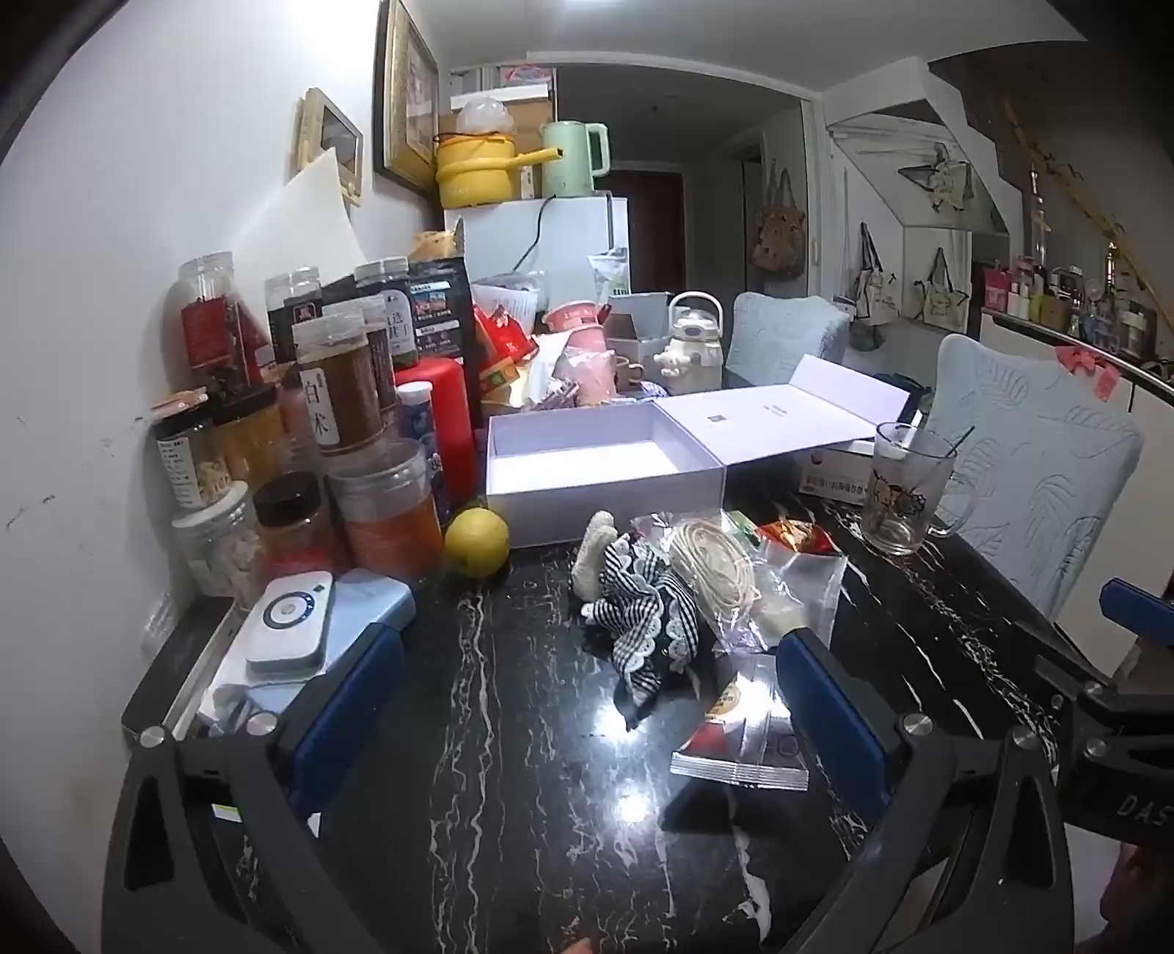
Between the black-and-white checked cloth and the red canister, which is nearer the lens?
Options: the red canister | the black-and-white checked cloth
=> the black-and-white checked cloth
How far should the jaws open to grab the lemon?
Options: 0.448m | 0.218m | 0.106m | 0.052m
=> 0.052m
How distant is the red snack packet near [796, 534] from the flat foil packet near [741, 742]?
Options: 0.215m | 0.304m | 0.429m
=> 0.215m
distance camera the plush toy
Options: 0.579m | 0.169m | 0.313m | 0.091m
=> 0.313m
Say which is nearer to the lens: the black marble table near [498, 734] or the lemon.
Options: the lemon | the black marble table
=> the black marble table
